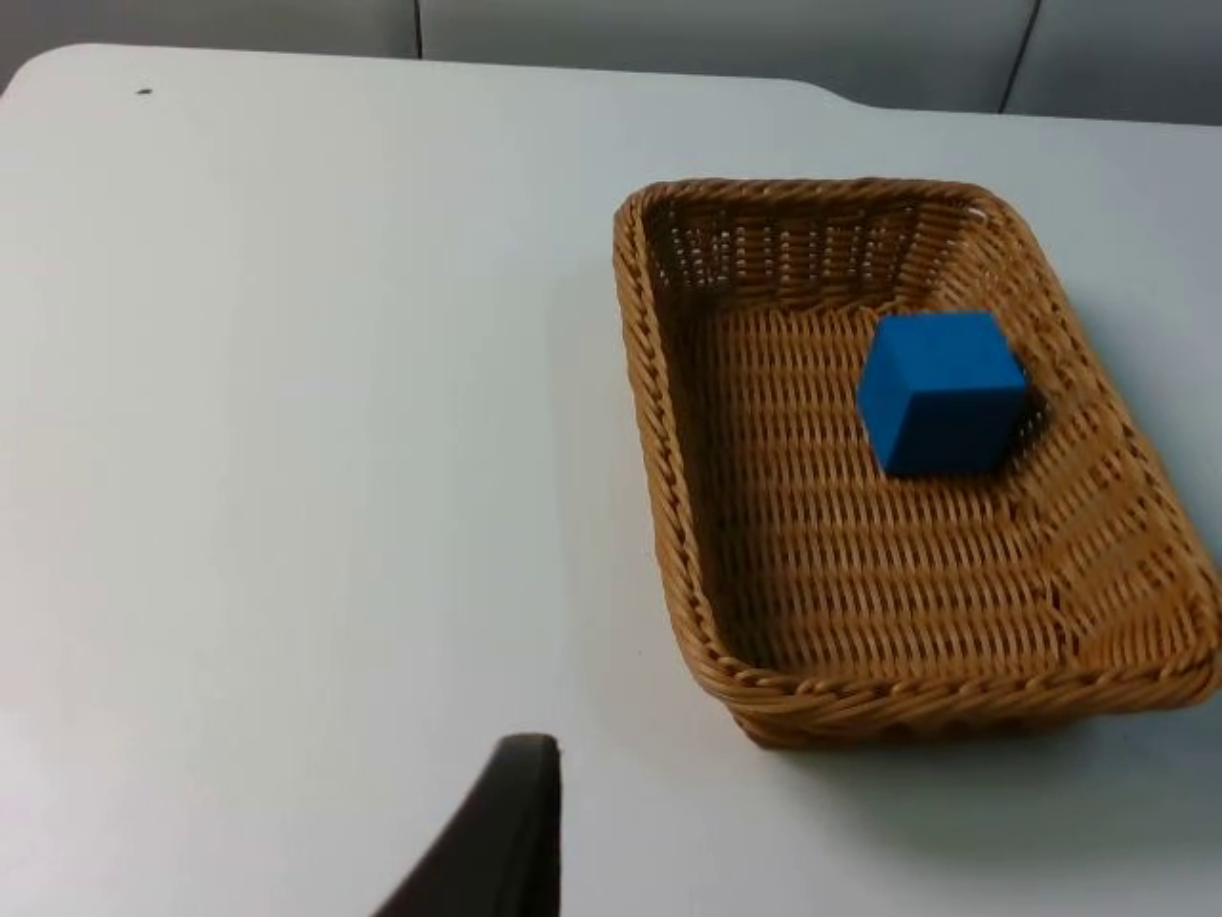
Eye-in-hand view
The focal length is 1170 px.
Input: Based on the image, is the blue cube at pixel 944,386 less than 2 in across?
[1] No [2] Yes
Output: [1]
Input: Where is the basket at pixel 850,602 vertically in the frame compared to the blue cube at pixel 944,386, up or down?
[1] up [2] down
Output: [2]
